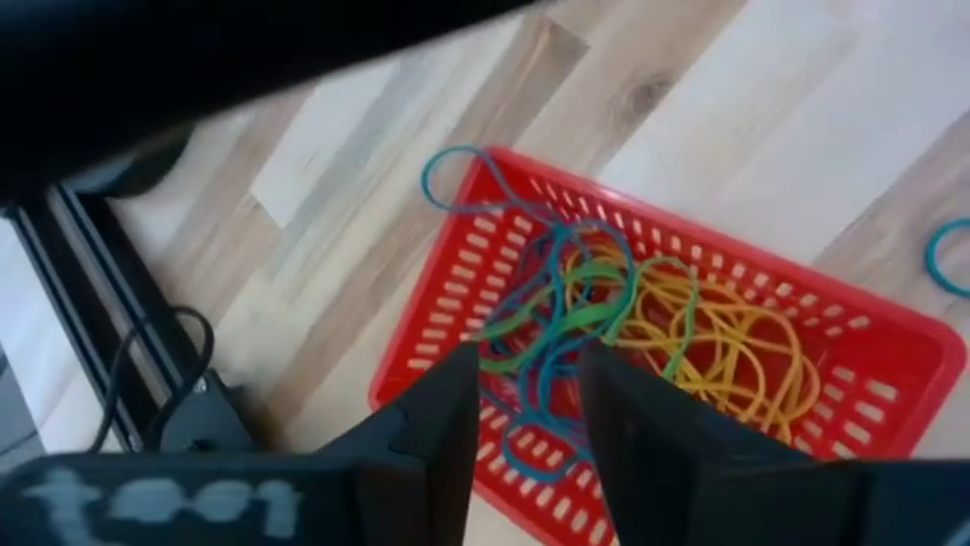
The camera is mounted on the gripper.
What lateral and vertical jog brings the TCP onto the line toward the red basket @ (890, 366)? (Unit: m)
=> I'd say 0.112 m right and 0.020 m down.
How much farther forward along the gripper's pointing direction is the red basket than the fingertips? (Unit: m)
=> Approximately 0.034 m.
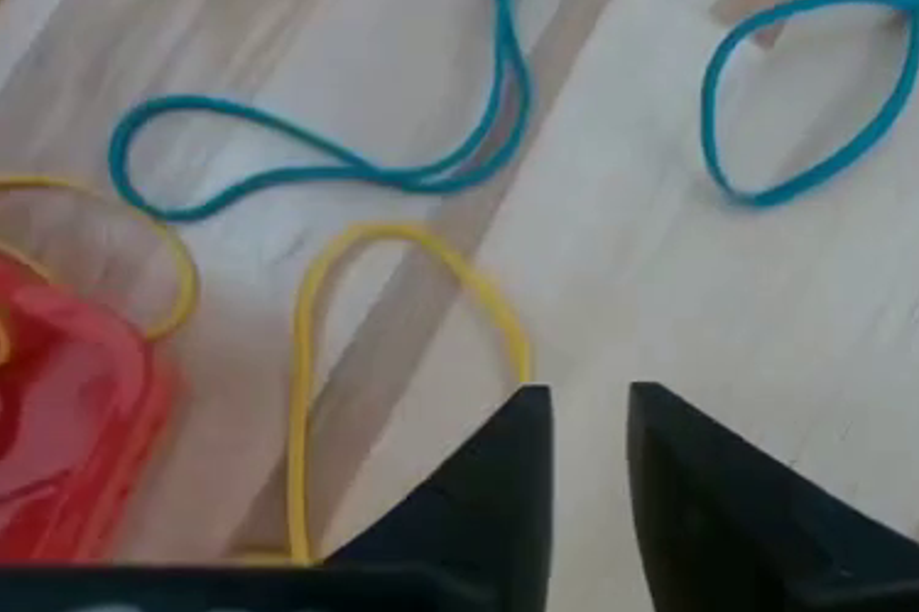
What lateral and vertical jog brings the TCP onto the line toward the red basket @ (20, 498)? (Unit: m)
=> I'd say 0.110 m left and 0.038 m down.
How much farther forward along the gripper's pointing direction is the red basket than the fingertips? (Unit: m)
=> Approximately 0.034 m.
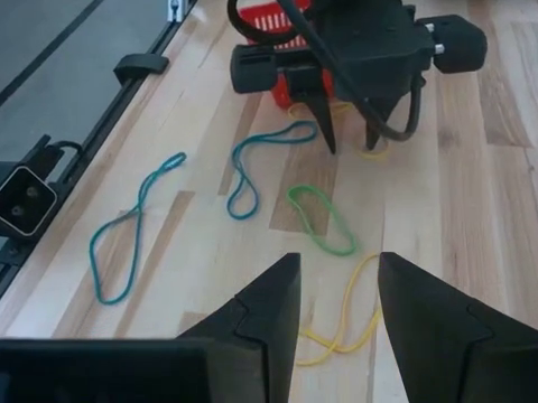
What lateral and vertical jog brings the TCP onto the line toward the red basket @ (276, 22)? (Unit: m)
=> I'd say 0.045 m left and 0.102 m up.
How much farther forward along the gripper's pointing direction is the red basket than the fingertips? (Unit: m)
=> Approximately 0.340 m.
